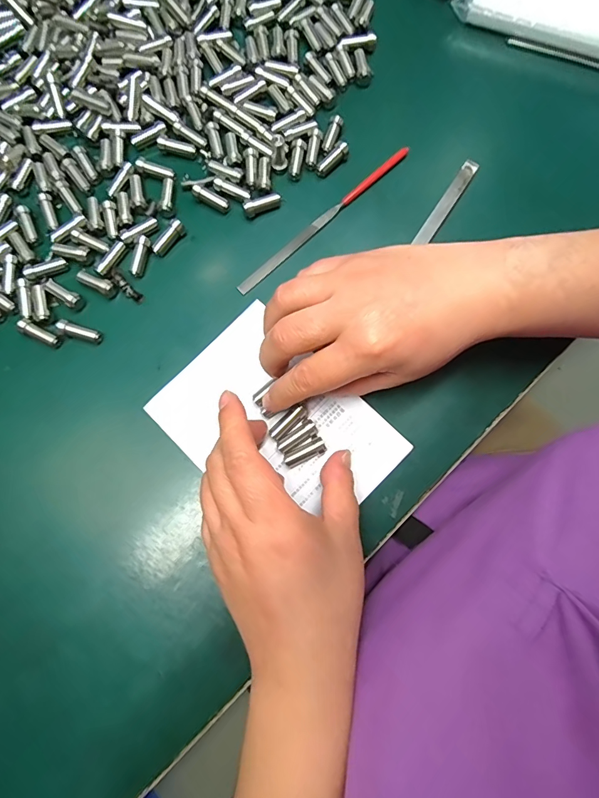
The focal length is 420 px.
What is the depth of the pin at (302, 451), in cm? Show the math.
Edges: (284, 464), (323, 441)
Physical span ~ 2.8 cm
Span in the image = sqrt((323 - 284)**2 + (464 - 441)**2) = 45 px
Depth = focal length * physical span / span in the image = 420 * 2.8 / 45 = 26.1 cm
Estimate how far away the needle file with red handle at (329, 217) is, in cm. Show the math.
Edges: (239, 292), (407, 148)
Physical span ~ 15.6 cm
Span in the image = sqrt((407 - 239)**2 + (292 - 148)**2) = 221 px
Depth = focal length * physical span / span in the image = 420 * 15.6 / 221 = 29.6 cm
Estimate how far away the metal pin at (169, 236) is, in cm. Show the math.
Edges: (182, 223), (153, 253)
Physical span ~ 2.9 cm
Span in the image = sqrt((182 - 153)**2 + (253 - 223)**2) = 42 px
Depth = focal length * physical span / span in the image = 420 * 2.9 / 42 = 29.0 cm
